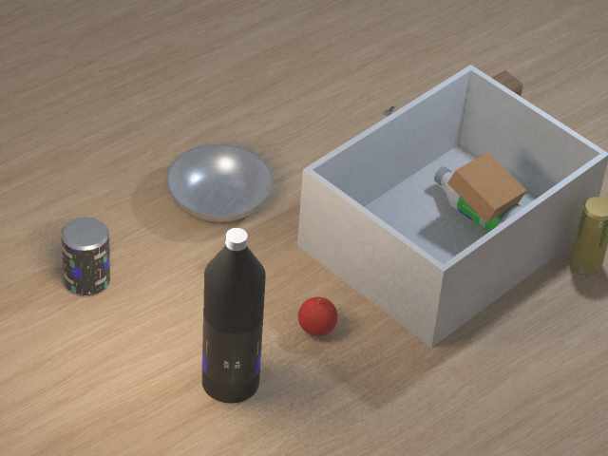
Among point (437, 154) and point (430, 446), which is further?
point (437, 154)

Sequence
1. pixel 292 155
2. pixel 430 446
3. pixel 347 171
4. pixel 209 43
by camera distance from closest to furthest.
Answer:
1. pixel 430 446
2. pixel 347 171
3. pixel 292 155
4. pixel 209 43

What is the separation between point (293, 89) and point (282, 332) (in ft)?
1.945

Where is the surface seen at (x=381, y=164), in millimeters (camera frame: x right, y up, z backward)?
(129, 105, -2966)

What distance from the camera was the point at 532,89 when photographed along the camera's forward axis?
3253 millimetres

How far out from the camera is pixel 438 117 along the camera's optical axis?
9.908ft

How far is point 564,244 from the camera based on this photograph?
295.0 cm

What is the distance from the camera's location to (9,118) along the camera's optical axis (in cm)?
311.6

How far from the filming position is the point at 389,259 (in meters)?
2.755

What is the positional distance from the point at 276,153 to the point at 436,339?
500 millimetres

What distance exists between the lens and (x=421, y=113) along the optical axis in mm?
2970

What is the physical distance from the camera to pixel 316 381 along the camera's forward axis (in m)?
2.723

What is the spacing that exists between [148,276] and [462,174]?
1.746 feet

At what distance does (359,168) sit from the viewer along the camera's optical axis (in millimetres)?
2920

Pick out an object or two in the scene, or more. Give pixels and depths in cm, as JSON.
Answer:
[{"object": "box", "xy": [486, 186], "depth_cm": 289.2}, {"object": "can", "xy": [85, 256], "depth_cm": 275.6}]

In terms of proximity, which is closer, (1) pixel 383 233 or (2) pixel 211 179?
(1) pixel 383 233

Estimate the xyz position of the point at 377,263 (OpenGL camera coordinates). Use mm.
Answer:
(115, -56, -2785)

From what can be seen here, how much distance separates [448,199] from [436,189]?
63mm
